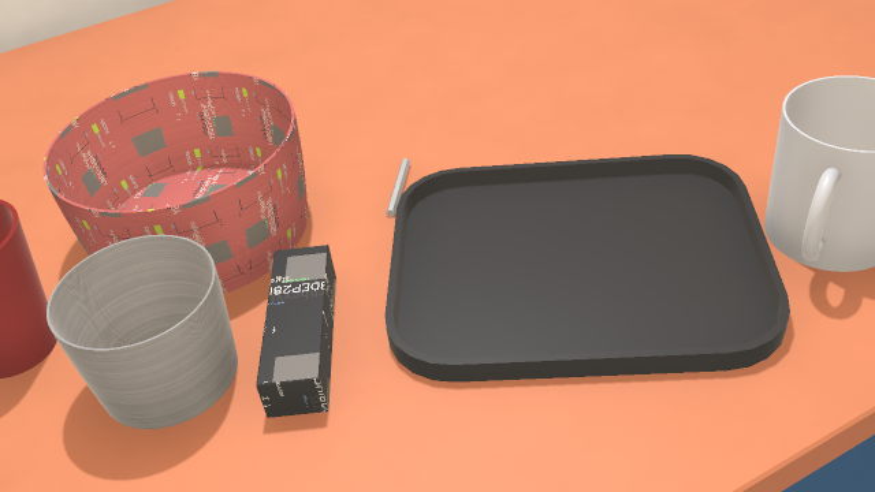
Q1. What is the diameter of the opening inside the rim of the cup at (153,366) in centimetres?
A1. 9.7

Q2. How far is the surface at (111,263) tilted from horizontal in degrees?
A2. 88

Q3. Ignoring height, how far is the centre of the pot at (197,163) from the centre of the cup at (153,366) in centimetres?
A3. 15.0

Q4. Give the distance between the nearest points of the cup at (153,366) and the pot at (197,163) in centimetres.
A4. 1.1

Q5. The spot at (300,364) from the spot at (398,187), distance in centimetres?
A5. 21.0

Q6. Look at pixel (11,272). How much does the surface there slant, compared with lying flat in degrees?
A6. 83

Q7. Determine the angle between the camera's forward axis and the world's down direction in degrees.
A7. 50

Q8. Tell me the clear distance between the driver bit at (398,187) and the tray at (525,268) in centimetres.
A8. 0.5

